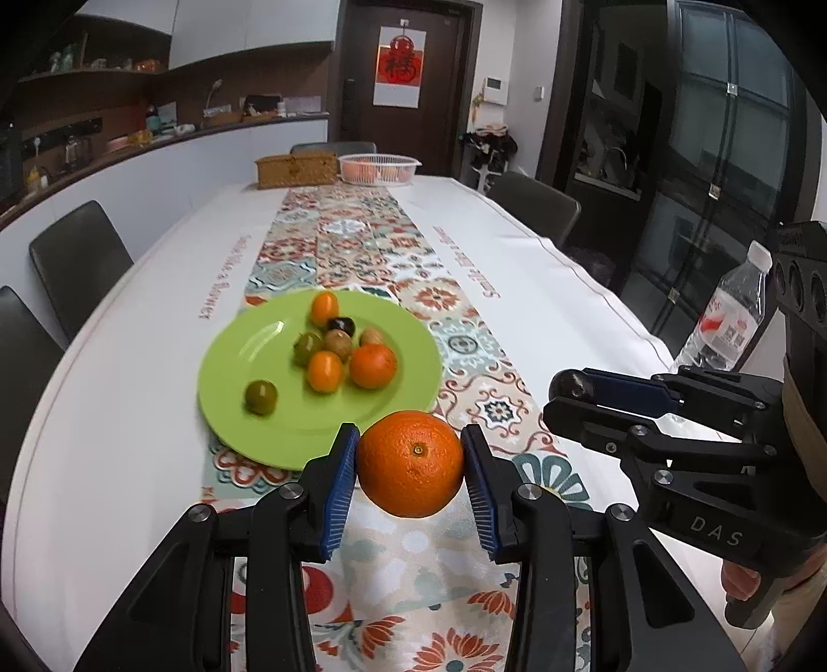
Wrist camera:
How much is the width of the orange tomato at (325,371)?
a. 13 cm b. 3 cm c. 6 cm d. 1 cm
b
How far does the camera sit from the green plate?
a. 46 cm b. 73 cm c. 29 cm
c
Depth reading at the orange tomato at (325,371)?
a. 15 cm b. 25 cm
b
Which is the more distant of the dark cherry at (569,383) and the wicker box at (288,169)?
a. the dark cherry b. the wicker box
b
